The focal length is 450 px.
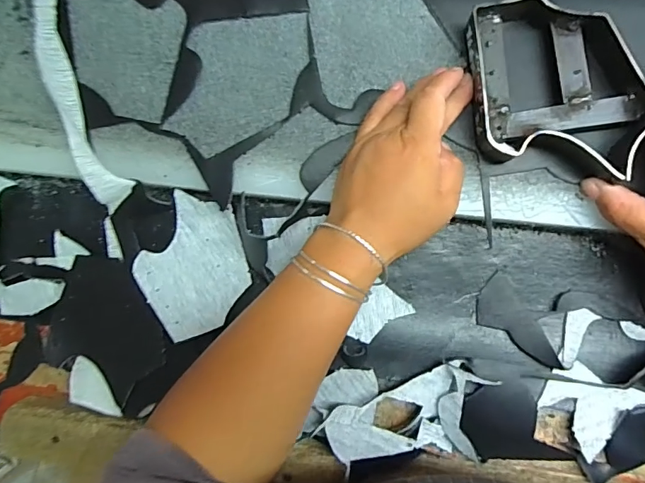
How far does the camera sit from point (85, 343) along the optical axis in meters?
0.40

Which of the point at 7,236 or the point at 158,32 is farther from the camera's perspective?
the point at 7,236

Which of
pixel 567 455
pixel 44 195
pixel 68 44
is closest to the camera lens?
pixel 567 455

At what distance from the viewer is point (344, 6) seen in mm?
359

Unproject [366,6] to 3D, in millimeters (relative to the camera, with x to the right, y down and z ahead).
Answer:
(35, -185, 357)

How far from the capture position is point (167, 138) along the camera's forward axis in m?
0.38

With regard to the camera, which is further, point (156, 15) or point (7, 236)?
point (7, 236)

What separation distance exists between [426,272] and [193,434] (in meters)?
0.22

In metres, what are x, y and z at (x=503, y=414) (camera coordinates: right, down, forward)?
(0.141, 0.134, 0.350)

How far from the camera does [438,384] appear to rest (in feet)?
1.17

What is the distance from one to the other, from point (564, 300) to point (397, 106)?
206 mm

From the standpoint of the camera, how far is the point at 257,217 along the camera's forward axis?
40.4cm

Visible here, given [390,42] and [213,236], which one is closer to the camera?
[390,42]

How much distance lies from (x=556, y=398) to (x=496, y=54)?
10.38 inches

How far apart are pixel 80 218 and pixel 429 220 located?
326mm

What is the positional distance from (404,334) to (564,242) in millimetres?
150

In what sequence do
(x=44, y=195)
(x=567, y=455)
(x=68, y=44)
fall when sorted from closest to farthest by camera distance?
(x=567, y=455), (x=68, y=44), (x=44, y=195)

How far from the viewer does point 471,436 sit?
35.0 centimetres

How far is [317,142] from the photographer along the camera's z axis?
1.188 feet

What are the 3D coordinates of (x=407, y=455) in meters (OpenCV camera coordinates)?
(0.066, 0.165, 0.346)

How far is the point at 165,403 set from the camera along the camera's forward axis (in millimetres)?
293

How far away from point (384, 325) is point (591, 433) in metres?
0.17

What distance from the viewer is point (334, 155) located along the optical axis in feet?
1.19
